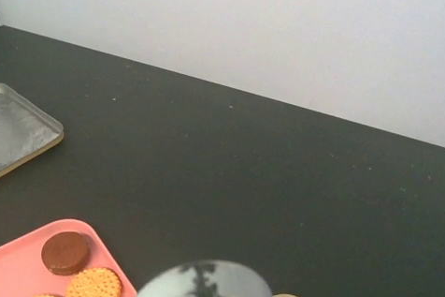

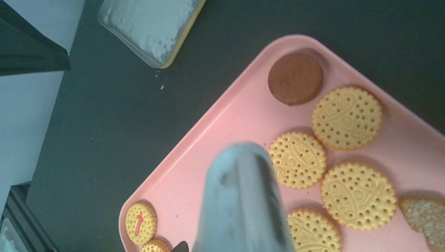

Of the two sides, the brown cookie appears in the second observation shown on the right.
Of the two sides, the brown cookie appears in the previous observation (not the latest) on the left.
